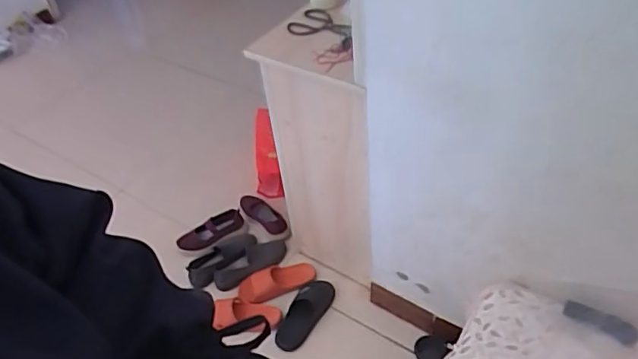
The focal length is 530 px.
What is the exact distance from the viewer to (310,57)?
120.3 centimetres

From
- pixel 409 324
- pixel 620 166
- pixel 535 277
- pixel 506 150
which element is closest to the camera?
pixel 620 166

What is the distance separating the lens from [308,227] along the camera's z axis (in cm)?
168.8

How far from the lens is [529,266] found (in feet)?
3.705

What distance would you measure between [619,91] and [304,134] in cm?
73.7

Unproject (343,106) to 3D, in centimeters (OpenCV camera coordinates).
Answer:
(5.4, -16.2, 116.1)

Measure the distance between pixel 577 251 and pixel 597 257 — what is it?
35 mm

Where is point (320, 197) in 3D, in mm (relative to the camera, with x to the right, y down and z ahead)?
(6, 52, 1545)

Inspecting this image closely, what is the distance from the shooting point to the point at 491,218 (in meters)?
1.110

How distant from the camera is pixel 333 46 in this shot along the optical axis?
4.050 ft

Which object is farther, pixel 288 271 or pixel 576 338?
pixel 288 271

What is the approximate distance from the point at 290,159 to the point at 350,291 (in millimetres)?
463

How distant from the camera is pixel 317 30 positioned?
4.206 ft

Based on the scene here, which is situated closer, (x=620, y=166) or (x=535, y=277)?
(x=620, y=166)

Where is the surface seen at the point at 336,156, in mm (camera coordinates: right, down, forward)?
(46, -60, 1355)

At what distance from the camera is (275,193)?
1.921 metres

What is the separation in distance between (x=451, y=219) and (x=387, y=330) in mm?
501

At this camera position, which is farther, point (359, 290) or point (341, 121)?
point (359, 290)

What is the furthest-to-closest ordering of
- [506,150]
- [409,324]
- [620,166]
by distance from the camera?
[409,324] > [506,150] > [620,166]

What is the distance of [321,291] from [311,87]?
69.2 cm

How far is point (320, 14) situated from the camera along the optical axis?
4.247 ft

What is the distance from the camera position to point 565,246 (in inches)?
40.90

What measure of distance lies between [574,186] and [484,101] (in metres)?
0.225
